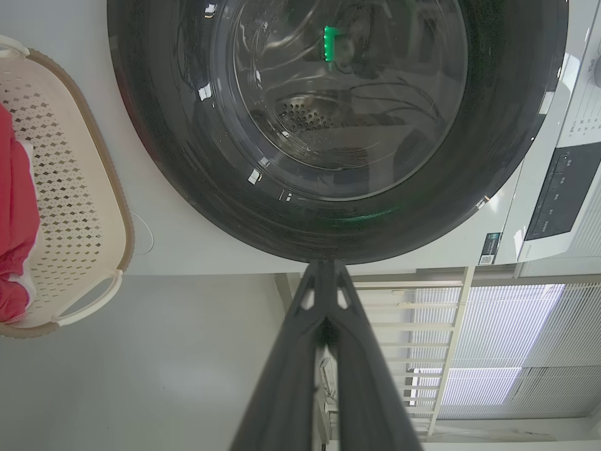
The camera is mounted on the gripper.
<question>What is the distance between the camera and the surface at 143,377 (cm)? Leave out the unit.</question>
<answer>68.8</answer>
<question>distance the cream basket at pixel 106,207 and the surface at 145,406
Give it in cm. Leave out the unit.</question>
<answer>48.7</answer>
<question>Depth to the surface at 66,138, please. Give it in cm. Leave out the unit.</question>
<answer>41.6</answer>
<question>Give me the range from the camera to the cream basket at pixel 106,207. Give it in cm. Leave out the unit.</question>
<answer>45.3</answer>
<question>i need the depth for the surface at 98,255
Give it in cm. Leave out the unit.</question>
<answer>45.2</answer>
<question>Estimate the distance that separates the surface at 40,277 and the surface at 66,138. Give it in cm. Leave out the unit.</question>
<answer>18.8</answer>
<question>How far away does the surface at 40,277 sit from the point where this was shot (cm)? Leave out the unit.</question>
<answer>41.9</answer>
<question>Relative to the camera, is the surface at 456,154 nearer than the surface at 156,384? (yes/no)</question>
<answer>Yes.</answer>
